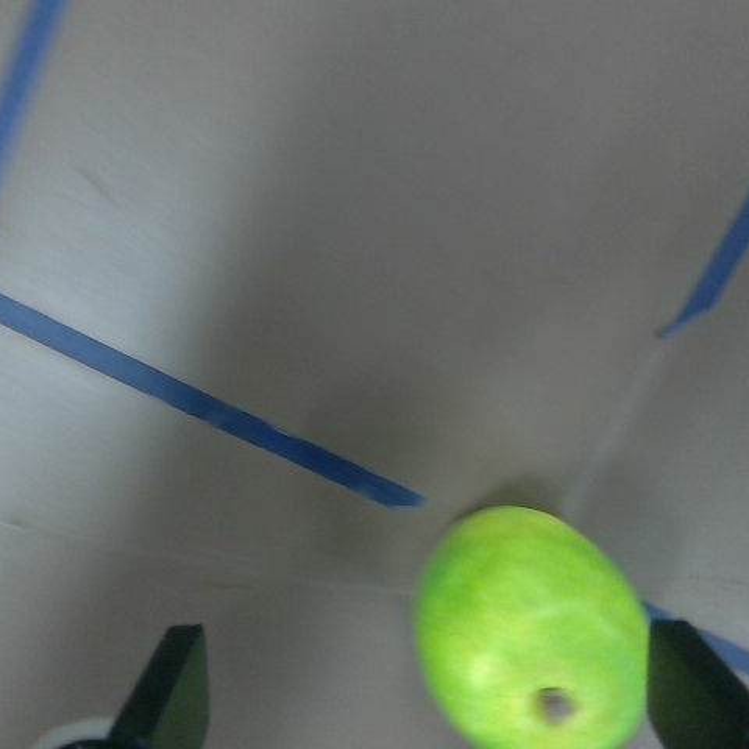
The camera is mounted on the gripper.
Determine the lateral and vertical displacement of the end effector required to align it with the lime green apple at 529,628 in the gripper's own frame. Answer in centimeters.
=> right: 3.8 centimeters and down: 2.8 centimeters
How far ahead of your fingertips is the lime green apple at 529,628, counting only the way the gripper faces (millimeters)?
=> 63 millimeters
